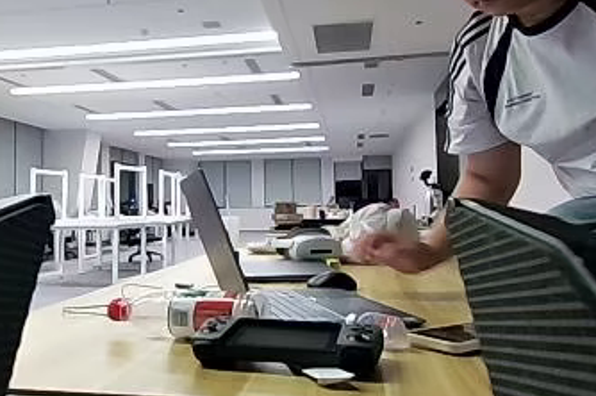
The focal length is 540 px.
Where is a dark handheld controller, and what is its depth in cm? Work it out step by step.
Location: (227, 343)
Opposite edges: (193, 341), (380, 350)
Apparent size = √((380 - 193)² + (350 - 341)²) = 187 px
True size ≈ 19.7 cm
Distance = focal length × true size / apparent size = 540 × 19.7 / 187 = 56.9 cm
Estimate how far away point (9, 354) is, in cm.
8.4
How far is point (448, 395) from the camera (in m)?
0.485
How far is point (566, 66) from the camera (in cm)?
84.9
